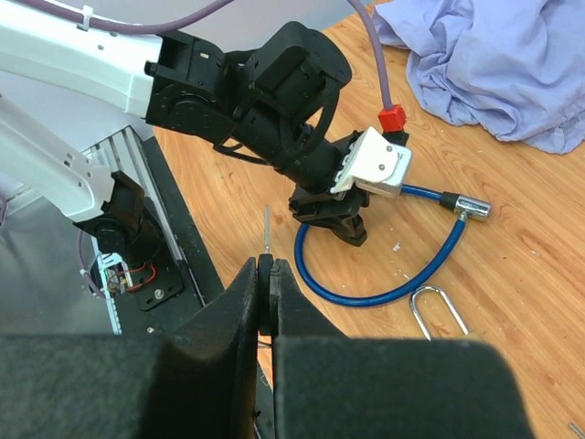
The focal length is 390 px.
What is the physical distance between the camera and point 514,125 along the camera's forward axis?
0.542 m

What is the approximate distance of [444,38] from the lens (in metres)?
0.598

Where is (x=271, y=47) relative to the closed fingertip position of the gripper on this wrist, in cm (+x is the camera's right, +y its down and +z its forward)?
(-0.8, -15.8, 16.8)

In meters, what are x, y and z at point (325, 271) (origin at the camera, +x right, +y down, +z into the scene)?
(0.044, 0.068, 0.524)

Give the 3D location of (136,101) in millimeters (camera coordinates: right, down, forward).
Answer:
(-129, -97, 321)

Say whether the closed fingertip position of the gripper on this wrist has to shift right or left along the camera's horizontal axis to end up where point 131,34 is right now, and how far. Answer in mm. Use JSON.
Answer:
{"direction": "left", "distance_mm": 120}

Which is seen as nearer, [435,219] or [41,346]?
[41,346]

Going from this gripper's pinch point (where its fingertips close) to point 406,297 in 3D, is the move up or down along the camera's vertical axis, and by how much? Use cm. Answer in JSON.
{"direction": "down", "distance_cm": 7.6}

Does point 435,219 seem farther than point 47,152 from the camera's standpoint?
Yes

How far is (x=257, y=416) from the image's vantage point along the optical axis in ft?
0.296

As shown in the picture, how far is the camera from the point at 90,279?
1.985ft

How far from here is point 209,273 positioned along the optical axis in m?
0.570

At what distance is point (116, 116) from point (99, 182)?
36.2cm

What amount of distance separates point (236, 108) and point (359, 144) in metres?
0.116

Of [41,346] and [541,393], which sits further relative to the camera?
[541,393]

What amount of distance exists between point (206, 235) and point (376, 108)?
13.60 inches

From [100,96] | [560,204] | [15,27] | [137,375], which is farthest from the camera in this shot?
[560,204]

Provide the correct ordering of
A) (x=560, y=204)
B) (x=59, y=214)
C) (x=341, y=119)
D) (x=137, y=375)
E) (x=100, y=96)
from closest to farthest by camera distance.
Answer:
(x=137, y=375) → (x=100, y=96) → (x=560, y=204) → (x=341, y=119) → (x=59, y=214)

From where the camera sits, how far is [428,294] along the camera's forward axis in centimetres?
47.6

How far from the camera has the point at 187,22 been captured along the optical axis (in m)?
0.336

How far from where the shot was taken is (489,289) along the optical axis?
1.519ft

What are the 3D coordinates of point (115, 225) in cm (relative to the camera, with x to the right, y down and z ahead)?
(-22.2, 0.7, 48.7)

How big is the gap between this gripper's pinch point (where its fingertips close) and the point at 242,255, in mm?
424

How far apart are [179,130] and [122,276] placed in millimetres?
336

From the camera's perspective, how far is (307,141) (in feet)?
1.212

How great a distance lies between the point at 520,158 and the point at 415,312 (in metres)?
0.265

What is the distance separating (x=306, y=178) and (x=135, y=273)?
0.330 meters
